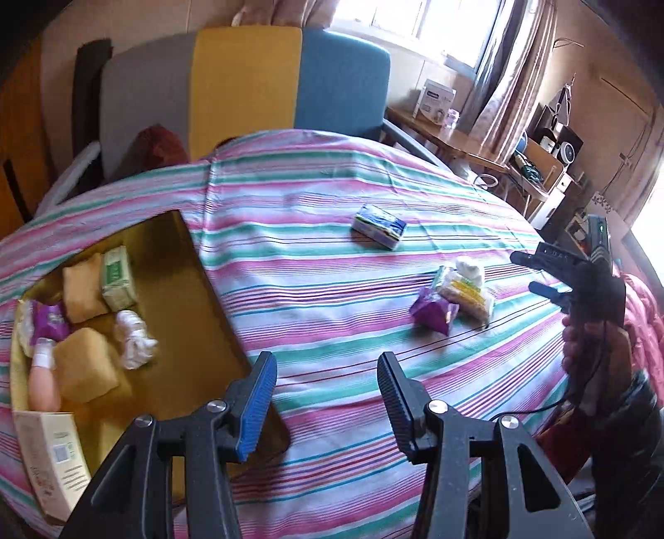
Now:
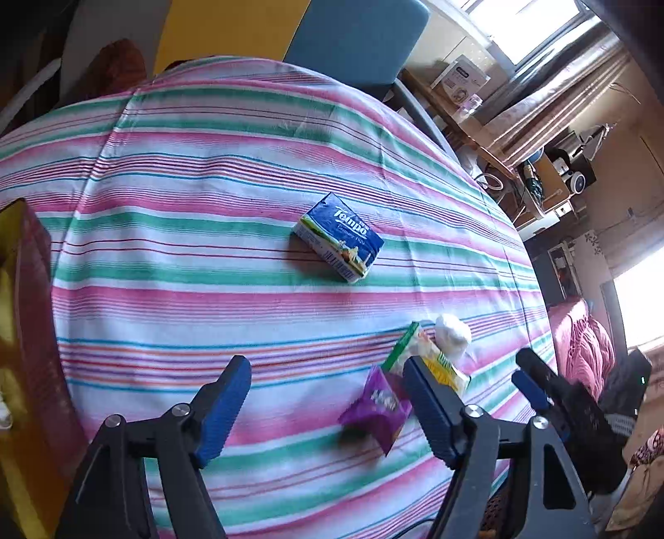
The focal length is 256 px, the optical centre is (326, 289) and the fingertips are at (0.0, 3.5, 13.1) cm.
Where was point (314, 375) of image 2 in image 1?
[386, 296]
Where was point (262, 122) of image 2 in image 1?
[310, 171]
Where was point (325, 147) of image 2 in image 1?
[353, 180]
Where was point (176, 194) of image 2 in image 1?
[276, 215]
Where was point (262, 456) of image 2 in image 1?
[364, 341]
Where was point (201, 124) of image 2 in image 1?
[271, 177]
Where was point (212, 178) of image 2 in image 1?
[294, 205]
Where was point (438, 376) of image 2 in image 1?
[466, 290]
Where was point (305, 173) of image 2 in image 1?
[346, 197]
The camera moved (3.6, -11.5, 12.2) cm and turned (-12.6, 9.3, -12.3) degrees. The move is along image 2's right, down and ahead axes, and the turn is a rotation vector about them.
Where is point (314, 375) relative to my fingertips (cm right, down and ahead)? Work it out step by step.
Same point in image 1: (386, 296)
Lens distortion: small
With the camera's turn undone = (386, 296) rotated by (12.6, -9.3, 12.3) degrees = (347, 248)
Disparity in y = 248 − 375 = -127 px
Pixels from centre = 248 − 289 = -41 px
Depth = (focal length × move down − pixels from centre × move ahead) / disparity = (256 × (-11.5) − (-41) × 12.2) / (-127) = (-2944 − (-500.2)) / (-127) = -2443.8 / (-127) = 19.2 cm
Right of the camera ≈ -0.9 cm
Down from the camera ≈ 6.7 cm
Offset = (right, down, depth) − fingertips = (-0.9, 6.7, 19.2) − (0.0, 3.5, 13.1) = (-0.9, 3.2, 6.1) cm
Is that point where the fingertips would close? no
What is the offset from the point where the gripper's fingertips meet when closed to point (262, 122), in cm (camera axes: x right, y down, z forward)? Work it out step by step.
Same point in image 1: (310, 171)
Lens distortion: too large to triangulate
Depth ≈ 23.9 cm
Right of the camera ≈ -7.3 cm
Down from the camera ≈ -18.9 cm
Offset = (right, down, depth) − fingertips = (-7.3, -18.9, 23.9) − (0.0, 3.5, 13.1) = (-7.3, -22.4, 10.8) cm
Is that point where the fingertips would close? no
